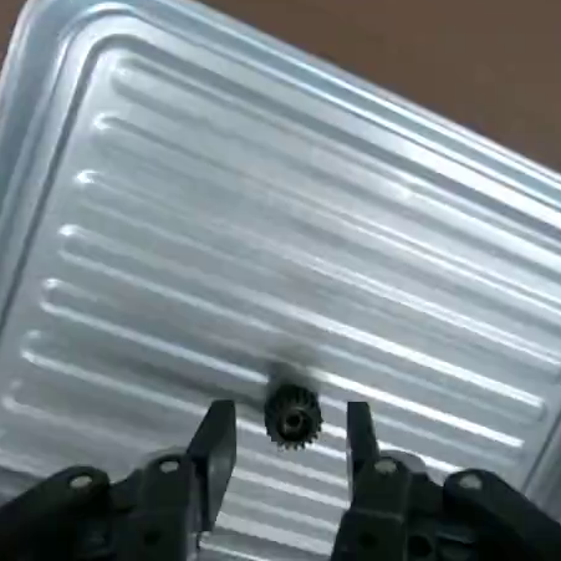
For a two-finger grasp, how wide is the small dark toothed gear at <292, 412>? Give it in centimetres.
2.1
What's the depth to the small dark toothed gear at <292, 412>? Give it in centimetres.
17.7
